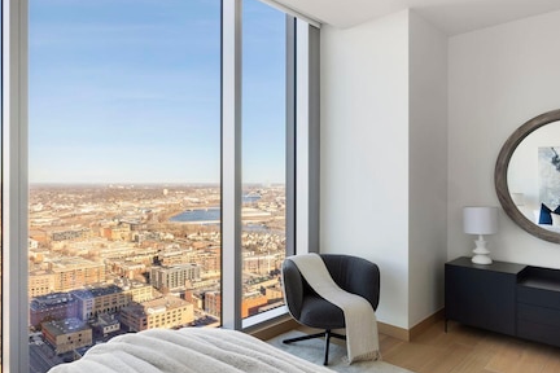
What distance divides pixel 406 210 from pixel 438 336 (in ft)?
3.70

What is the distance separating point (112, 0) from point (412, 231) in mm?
2683

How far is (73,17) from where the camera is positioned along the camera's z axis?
94.4 inches

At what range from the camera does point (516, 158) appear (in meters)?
3.07

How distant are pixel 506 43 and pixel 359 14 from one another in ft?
4.39

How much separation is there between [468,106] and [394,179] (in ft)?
3.64

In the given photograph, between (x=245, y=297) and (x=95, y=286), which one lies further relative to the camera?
(x=245, y=297)

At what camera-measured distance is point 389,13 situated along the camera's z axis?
3138mm

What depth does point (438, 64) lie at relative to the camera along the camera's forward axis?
11.2 feet

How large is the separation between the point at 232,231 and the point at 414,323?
1.69 m

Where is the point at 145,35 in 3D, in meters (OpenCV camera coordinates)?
(-0.87, -1.01, 2.68)

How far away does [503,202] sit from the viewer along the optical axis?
312 centimetres

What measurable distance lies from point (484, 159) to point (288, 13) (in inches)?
87.0

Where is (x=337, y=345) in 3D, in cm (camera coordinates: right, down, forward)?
(47, 126, 300)

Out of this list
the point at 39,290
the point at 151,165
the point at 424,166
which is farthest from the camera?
the point at 424,166

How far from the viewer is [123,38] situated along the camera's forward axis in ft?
8.48

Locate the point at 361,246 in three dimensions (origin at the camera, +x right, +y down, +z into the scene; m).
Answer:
(0.74, 0.54, 3.37)

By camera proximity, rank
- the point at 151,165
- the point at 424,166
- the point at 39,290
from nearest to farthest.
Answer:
the point at 39,290, the point at 151,165, the point at 424,166

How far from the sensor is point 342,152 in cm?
351

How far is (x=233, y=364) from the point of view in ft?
4.60

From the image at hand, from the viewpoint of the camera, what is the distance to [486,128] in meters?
3.28

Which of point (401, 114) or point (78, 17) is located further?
point (401, 114)

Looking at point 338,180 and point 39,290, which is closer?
point 39,290
